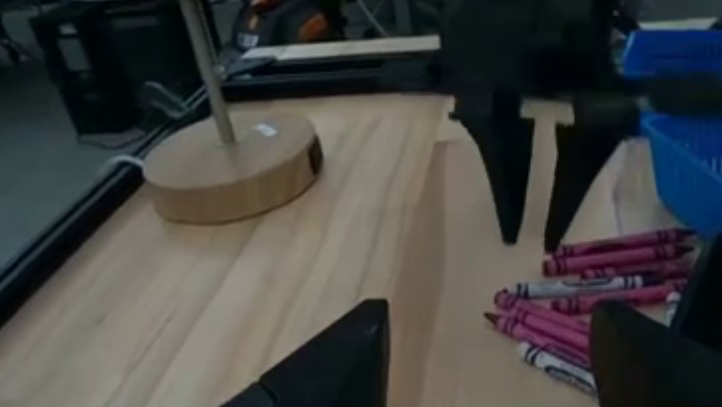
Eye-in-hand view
Operator: Checking: how far is the spot at pixel (x=497, y=90) from my camera right now? (in inches) Format: JSON
Robot: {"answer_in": 12.8}
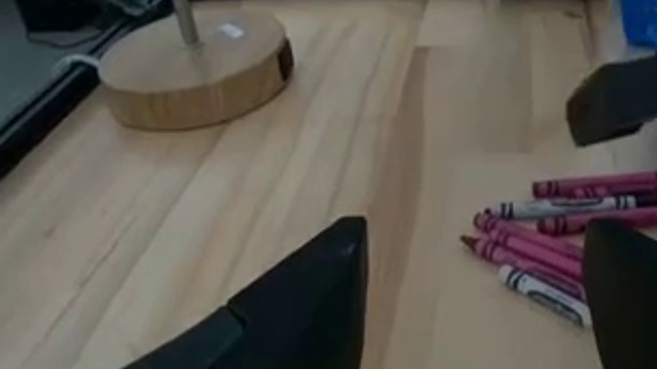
Operator: Checking: how far is the spot at pixel (x=477, y=131) from my camera right now? (in inches) Format: JSON
Robot: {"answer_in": 17.3}
